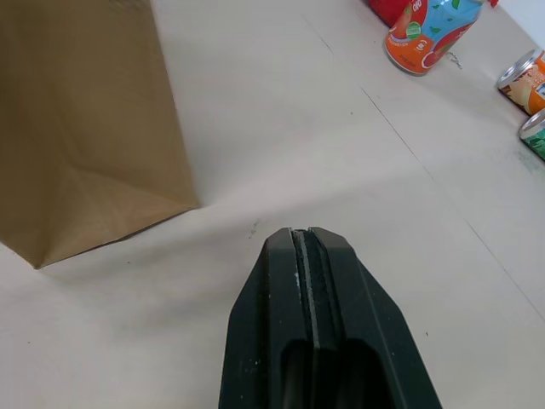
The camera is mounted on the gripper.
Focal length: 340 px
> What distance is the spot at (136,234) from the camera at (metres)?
Looks like 0.180 m.
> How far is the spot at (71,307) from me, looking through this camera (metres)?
It's 0.158 m away.
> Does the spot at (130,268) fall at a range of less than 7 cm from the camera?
no
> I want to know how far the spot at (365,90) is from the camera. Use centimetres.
Its depth is about 32.5 cm.
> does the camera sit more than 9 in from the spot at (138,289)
no
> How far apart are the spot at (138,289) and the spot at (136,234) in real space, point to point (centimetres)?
Around 2.9 cm.
